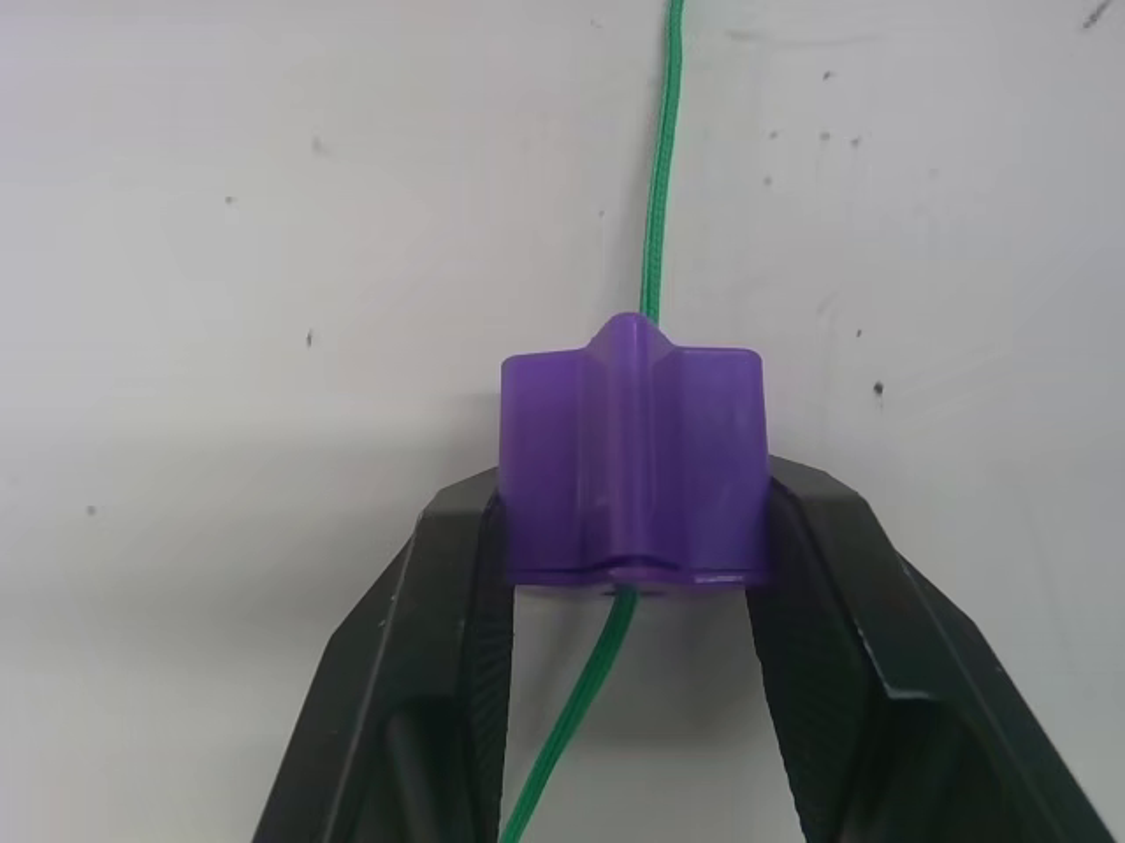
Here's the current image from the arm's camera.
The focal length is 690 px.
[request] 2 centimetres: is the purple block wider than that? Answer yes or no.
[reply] yes
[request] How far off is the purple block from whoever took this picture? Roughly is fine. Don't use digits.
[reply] eight centimetres
